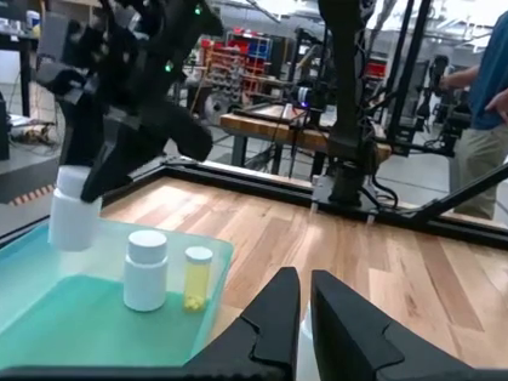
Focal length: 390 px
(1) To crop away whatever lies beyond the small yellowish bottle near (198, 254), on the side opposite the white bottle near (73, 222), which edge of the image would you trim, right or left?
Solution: Right.
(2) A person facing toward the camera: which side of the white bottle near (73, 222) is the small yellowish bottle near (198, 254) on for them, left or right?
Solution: Left.
